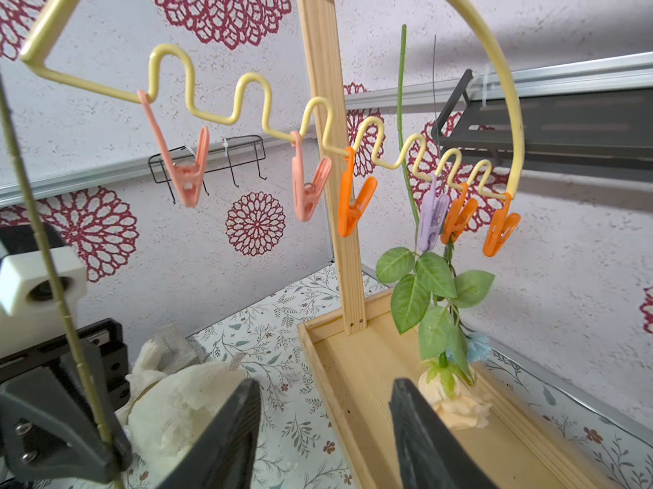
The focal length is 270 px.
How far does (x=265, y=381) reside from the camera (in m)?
0.519

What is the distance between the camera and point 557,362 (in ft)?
1.545

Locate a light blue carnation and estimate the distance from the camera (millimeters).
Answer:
[475,344], 308 millimeters

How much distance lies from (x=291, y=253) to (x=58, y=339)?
2.142 ft

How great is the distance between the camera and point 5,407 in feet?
0.507

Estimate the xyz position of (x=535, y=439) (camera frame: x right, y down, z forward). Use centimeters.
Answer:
(27.6, 24.0, 36.7)

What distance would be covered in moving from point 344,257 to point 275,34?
0.528 meters

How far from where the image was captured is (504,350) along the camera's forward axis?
521mm

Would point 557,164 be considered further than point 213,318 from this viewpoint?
No

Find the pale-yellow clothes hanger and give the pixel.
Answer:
[329,124]

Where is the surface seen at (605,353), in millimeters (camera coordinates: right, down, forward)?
(418, 152, 413)

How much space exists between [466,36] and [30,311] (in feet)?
1.858

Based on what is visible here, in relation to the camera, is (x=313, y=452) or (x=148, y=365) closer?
(x=313, y=452)

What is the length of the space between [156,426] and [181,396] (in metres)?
0.042

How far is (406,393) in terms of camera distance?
85 millimetres

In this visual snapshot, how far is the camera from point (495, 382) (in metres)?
0.417

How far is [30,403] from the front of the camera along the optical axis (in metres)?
0.158

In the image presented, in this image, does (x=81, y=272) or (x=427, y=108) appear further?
(x=427, y=108)

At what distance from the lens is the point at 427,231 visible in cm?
28.4
